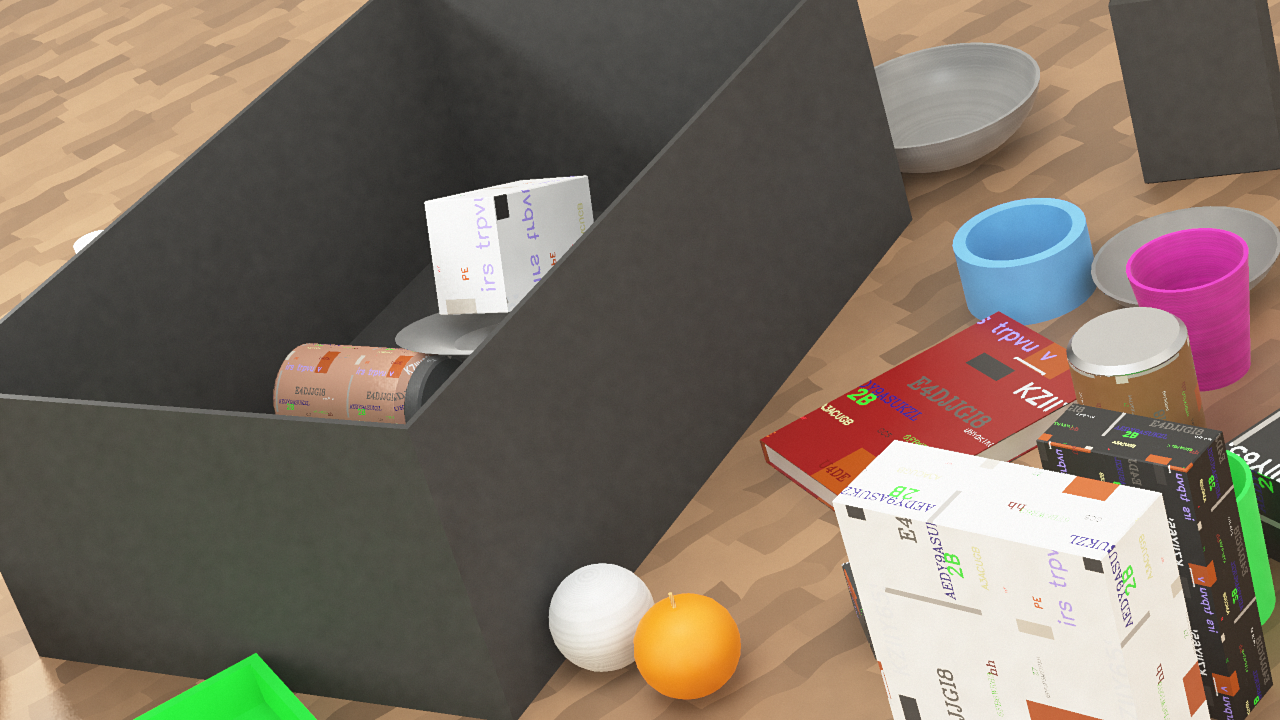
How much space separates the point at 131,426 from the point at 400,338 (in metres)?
0.343

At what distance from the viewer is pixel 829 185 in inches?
82.39

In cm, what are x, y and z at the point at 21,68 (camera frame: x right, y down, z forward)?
(-63.5, -29.9, 298.9)

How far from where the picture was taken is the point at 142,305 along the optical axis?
2069 millimetres

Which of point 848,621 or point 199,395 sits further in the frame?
point 199,395

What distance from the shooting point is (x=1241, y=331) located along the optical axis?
74.09 inches

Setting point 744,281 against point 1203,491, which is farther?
point 744,281

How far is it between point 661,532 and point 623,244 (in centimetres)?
19.8

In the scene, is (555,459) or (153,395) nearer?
(555,459)

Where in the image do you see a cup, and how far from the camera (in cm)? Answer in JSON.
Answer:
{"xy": [1200, 296], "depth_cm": 185.1}

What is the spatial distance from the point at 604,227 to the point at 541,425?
0.139m

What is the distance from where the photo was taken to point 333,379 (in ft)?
6.815

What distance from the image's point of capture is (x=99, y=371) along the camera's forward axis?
2.036m

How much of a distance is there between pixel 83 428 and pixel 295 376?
0.283m

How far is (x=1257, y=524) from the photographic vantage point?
165.9 centimetres

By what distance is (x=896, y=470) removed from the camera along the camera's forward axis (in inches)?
59.64

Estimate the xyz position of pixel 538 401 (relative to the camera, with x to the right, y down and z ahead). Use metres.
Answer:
(-0.063, 0.026, 1.795)

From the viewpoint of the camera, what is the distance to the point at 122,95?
285.1 cm

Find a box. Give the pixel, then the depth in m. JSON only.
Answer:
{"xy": [503, 240], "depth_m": 2.097}
